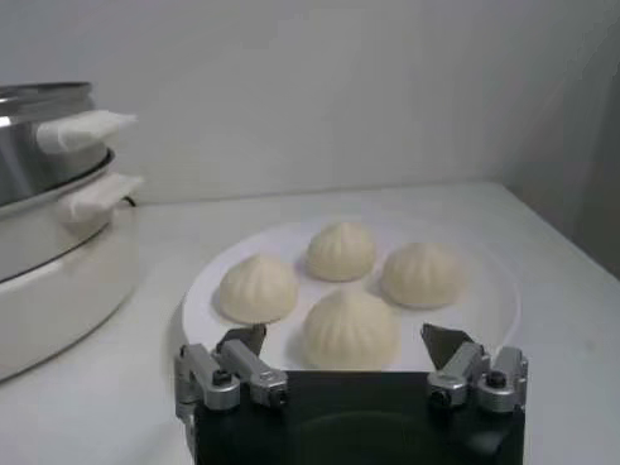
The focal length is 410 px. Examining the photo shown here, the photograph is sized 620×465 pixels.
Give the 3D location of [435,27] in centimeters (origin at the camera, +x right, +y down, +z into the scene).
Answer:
(18.7, -30.7, 61.0)

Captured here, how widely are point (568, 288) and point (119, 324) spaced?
466 millimetres

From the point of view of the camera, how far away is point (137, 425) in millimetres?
309

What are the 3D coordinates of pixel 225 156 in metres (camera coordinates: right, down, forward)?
(-0.142, -0.129, 0.704)

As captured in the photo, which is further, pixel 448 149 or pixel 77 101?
pixel 448 149

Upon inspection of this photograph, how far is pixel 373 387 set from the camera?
0.155m

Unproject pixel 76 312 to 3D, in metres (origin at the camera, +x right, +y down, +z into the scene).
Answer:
(-0.211, 0.072, 0.379)

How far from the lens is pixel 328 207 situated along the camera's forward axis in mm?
664

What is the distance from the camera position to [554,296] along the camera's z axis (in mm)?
414

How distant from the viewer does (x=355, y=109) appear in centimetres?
66.5

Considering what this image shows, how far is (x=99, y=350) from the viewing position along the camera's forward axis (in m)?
0.387

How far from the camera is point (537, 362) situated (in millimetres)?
335

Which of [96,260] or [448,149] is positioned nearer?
[96,260]

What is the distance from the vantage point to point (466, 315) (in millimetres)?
375

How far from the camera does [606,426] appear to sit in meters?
0.276

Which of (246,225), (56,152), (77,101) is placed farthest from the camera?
(246,225)

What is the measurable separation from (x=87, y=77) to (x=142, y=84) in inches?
3.27

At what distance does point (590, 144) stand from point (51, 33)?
0.879 m

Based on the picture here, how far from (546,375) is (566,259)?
0.692ft

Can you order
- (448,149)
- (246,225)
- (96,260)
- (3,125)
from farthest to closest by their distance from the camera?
(448,149), (246,225), (96,260), (3,125)

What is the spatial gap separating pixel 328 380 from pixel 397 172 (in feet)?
1.936

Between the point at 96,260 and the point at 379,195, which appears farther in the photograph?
the point at 379,195

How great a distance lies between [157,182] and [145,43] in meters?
0.221
